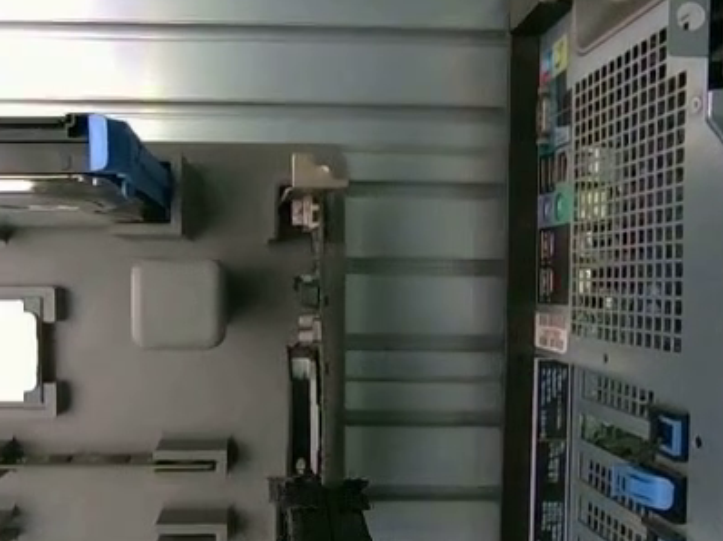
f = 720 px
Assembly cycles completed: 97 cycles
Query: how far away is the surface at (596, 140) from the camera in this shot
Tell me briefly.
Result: Around 307 mm.
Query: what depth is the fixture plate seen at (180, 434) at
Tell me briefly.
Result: Estimated at 353 mm.
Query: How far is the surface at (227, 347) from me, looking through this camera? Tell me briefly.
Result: The depth is 357 mm.
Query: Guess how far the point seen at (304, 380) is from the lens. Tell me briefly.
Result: Close to 288 mm.
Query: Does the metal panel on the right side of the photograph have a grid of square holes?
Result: Yes, it does.
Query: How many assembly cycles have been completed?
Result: A total of 97 assembly cycles have been completed.
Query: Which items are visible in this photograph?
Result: The photograph shows a metal computer chassis with rear ports and a square-holed grille, a grey fixture plate, an upright card-like part, a part with a blue end, and a ridged metallic surface.
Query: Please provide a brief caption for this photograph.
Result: Computer chassis beside a grey parts fixture
